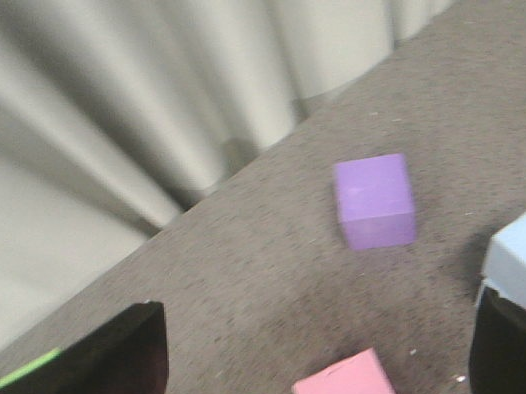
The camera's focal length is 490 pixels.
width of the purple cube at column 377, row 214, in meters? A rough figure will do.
0.06 meters

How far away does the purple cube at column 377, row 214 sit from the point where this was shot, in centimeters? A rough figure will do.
39 centimeters

